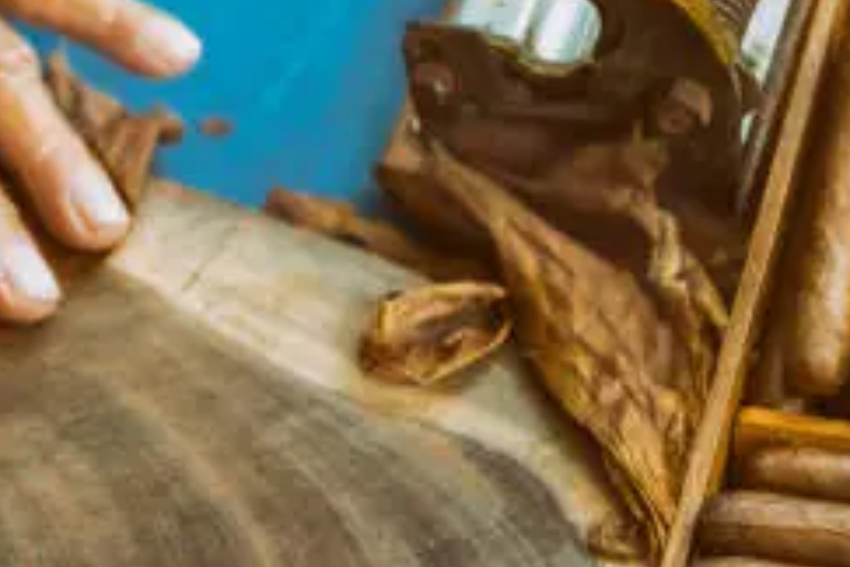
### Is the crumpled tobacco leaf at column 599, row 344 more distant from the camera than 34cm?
Yes

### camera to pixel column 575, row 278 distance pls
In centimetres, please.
Maybe 56.1cm.

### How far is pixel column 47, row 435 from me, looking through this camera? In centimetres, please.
Looks like 53.2cm.

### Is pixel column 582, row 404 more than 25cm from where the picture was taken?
Yes

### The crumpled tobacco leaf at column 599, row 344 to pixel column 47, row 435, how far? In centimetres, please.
13.9cm or so.

